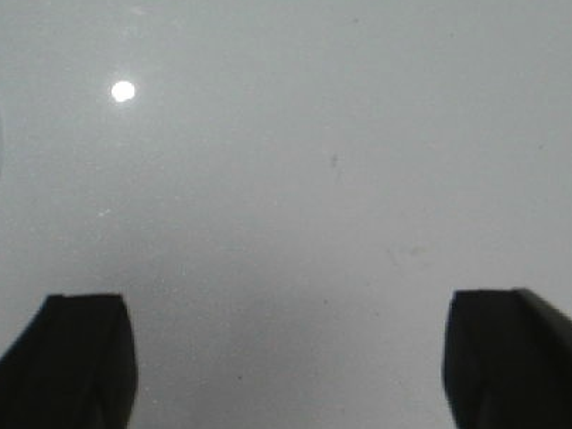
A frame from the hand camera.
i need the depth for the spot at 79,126 about 0.371 metres
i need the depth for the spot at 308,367 about 0.329 metres
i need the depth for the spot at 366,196 about 0.359 metres
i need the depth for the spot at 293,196 about 0.358 metres
